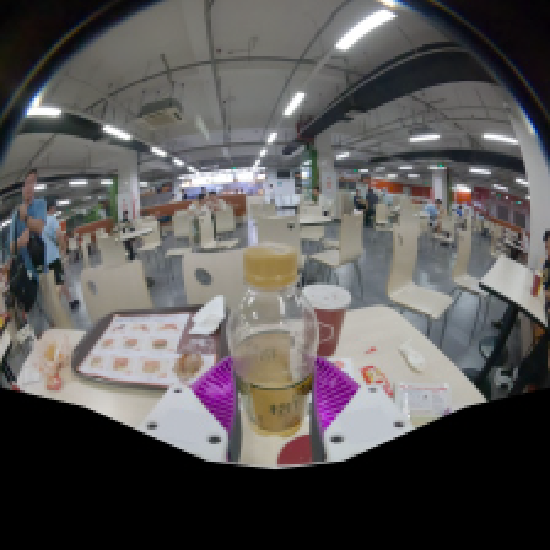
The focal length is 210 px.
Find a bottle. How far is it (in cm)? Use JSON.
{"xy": [273, 332], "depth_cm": 9.5}
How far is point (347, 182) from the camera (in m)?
6.650
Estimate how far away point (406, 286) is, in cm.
135.2
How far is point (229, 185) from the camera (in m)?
7.018
